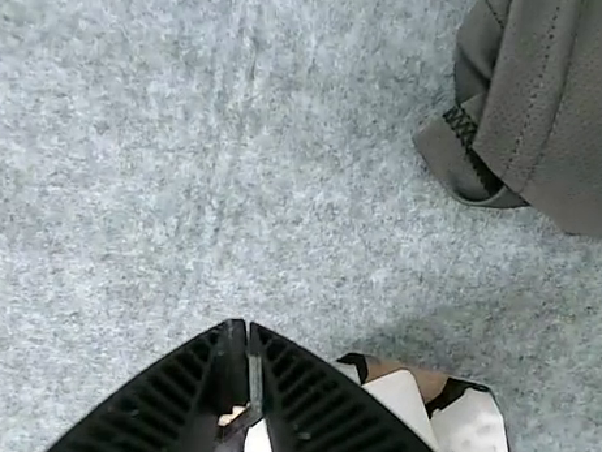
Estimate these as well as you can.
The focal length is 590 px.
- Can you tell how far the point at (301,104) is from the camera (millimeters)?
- Around 184 mm.
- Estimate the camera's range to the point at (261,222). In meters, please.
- That's 0.200 m.
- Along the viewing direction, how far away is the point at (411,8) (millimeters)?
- The camera is 174 mm from the point at (411,8).
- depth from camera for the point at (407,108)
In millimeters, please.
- 186 mm.
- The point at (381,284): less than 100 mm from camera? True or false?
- False.
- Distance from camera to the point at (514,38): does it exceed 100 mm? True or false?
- True.
